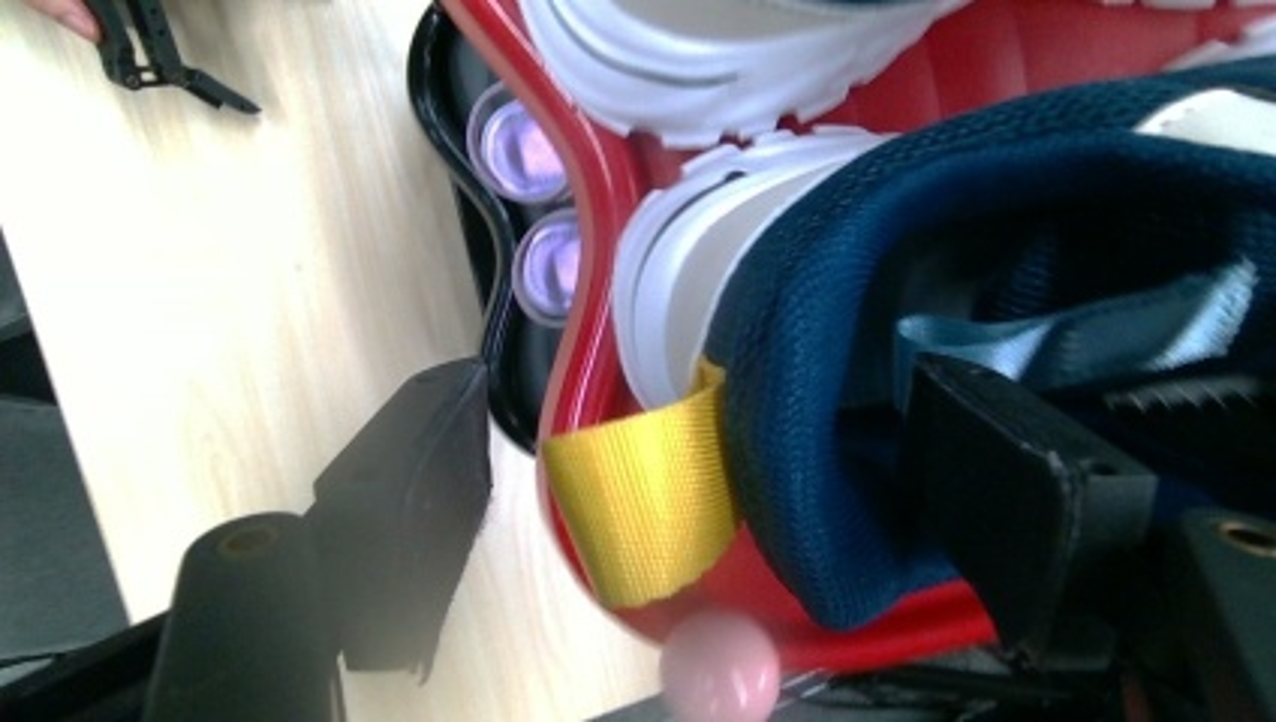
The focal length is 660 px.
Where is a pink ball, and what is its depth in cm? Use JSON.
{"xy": [720, 660], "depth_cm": 16.0}
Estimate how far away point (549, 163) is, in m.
0.338
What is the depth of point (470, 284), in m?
0.463
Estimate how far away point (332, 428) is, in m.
0.449
